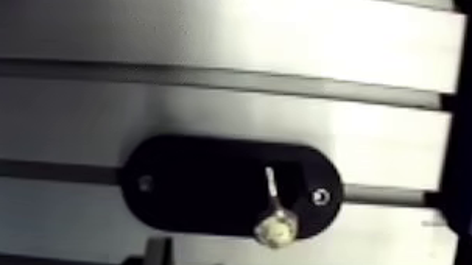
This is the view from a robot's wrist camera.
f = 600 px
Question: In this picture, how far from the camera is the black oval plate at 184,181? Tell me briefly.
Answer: It's about 10.9 in away.

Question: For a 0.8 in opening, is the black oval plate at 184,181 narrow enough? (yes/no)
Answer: No.

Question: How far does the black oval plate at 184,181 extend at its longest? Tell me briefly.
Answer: I'd say 4.2 in.

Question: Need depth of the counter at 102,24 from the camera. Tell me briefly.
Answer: Approximately 10.5 in.

